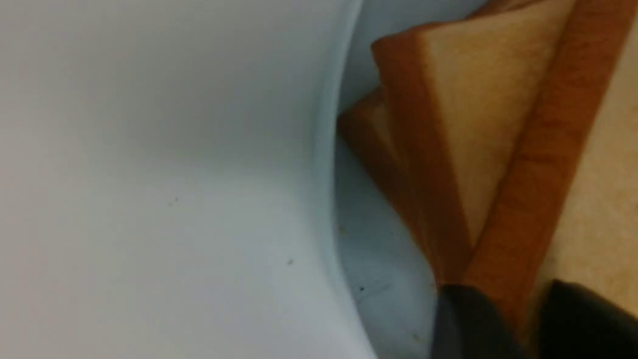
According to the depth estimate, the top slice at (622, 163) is 13cm from the camera.
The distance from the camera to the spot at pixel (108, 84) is 12cm.
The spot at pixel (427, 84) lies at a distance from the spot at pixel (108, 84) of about 7cm.
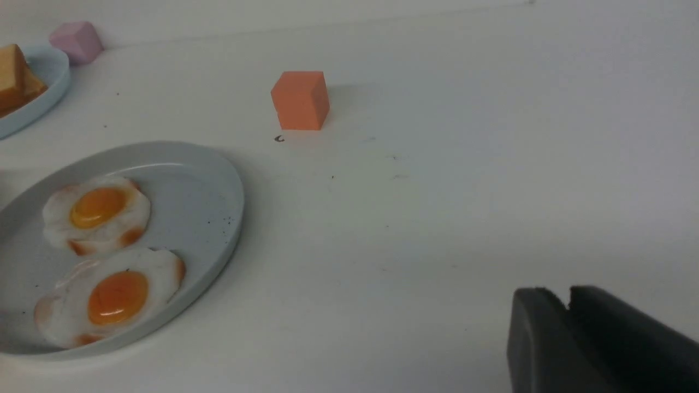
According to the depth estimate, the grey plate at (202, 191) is 37cm from the camera.
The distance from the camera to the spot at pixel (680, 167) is 32cm.
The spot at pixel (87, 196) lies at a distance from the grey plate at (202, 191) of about 8cm.
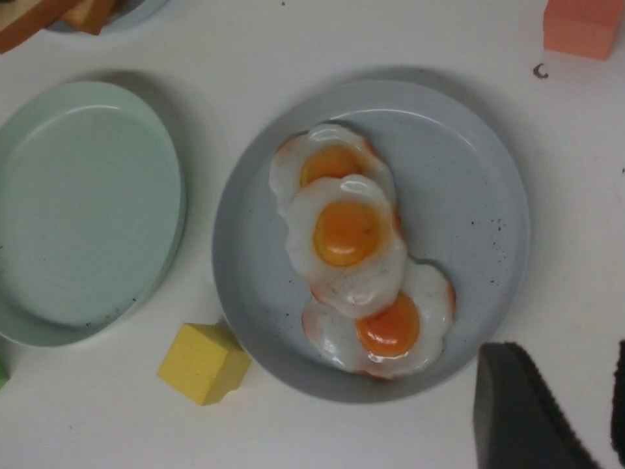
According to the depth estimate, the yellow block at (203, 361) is 33cm from the camera.
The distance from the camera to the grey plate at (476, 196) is 33cm.
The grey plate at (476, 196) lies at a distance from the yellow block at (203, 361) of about 18cm.
